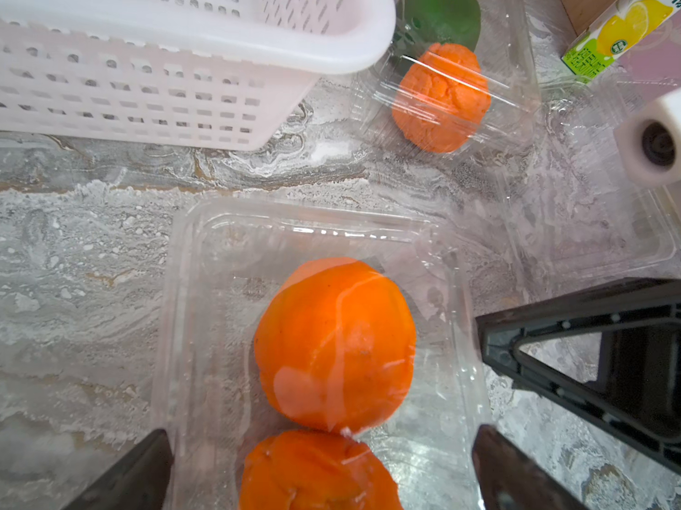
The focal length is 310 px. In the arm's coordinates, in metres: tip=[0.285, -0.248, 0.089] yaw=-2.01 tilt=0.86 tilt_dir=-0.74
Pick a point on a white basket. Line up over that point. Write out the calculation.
White basket: pixel (167, 71)
Spot straight below the gripper: (297, 427)
Error right in the image ≈ -0.063 m
Error up in the image ≈ 0.122 m
Image right, in the arm's axes = (cos(yaw), sin(yaw)) = (cos(-2.01), sin(-2.01)) = (-0.425, -0.905)
Image up, in the arm's axes = (-sin(yaw), cos(yaw)) = (0.905, -0.425)
Move = error right · image right + error up · image up = -0.063 · (-0.425, -0.905) + 0.122 · (0.905, -0.425) = (0.137, 0.005) m
New position = tip + move = (0.285, -0.248) + (0.137, 0.005) = (0.422, -0.243) m
Distance to move = √(0.137² + 0.005²) = 0.137 m
Lined up before the move (within 0.02 m)? 0.137 ≥ 0.02, so no
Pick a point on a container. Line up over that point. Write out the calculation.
Container: pixel (240, 242)
Spot straight below the gripper: (297, 427)
Error right in the image ≈ -0.026 m
Error up in the image ≈ 0.091 m
Image right, in the arm's axes = (cos(yaw), sin(yaw)) = (cos(-2.01), sin(-2.01)) = (-0.425, -0.905)
Image up, in the arm's axes = (-sin(yaw), cos(yaw)) = (0.905, -0.425)
Move = error right · image right + error up · image up = -0.026 · (-0.425, -0.905) + 0.091 · (0.905, -0.425) = (0.093, -0.015) m
New position = tip + move = (0.285, -0.248) + (0.093, -0.015) = (0.378, -0.263) m
Distance to move = √(0.093² + (-0.015)²) = 0.094 m
Lined up before the move (within 0.02 m)? 0.094 ≥ 0.02, so no
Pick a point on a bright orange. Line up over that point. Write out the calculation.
Bright orange: pixel (334, 339)
Spot straight below the gripper: (297, 427)
Error right in the image ≈ 0.009 m
Error up in the image ≈ 0.031 m
Image right, in the arm's axes = (cos(yaw), sin(yaw)) = (cos(-2.01), sin(-2.01)) = (-0.425, -0.905)
Image up, in the arm's axes = (-sin(yaw), cos(yaw)) = (0.905, -0.425)
Move = error right · image right + error up · image up = 0.009 · (-0.425, -0.905) + 0.031 · (0.905, -0.425) = (0.024, -0.021) m
New position = tip + move = (0.285, -0.248) + (0.024, -0.021) = (0.309, -0.269) m
Distance to move = √(0.024² + (-0.021)²) = 0.032 m
Lined up before the move (within 0.02 m)? 0.032 ≥ 0.02, so no
